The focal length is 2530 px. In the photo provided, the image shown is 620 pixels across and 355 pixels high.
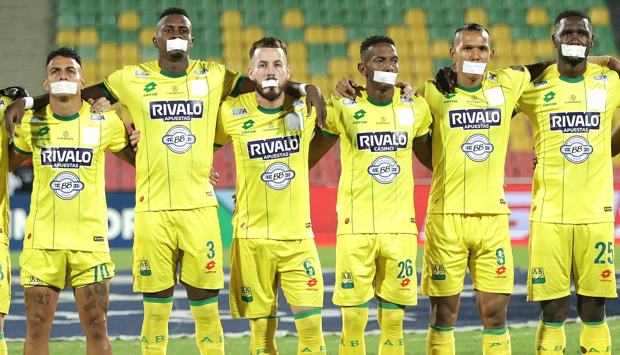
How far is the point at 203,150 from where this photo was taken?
1355 centimetres

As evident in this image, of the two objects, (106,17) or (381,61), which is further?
(106,17)

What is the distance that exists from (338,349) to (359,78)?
24.8 metres

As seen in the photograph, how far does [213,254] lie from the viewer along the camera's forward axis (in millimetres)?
13390

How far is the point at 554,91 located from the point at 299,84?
1.39m

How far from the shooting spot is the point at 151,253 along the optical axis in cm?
1331

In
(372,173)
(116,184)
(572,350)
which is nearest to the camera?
(372,173)

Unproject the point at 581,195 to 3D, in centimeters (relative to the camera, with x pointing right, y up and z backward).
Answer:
(145, -10, -1352)

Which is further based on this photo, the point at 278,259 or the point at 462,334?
the point at 462,334

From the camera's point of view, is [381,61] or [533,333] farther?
[533,333]

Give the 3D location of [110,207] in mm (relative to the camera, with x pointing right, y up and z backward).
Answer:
(-2609, -391, -33147)

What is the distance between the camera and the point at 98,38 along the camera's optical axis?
44.7m

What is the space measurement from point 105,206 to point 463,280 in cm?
194

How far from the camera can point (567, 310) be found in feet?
44.5

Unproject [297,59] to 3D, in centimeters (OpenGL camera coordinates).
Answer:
(-22, 208, -4468)

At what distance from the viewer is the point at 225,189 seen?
33640 millimetres

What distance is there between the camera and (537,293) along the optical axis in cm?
1348

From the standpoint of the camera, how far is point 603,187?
13594mm

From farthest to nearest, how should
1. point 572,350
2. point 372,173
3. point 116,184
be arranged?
point 116,184, point 572,350, point 372,173

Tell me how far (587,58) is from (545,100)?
1.51 ft

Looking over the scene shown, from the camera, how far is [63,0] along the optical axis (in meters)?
45.9

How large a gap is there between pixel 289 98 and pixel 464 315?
33.8 ft

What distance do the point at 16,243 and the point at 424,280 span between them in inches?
787
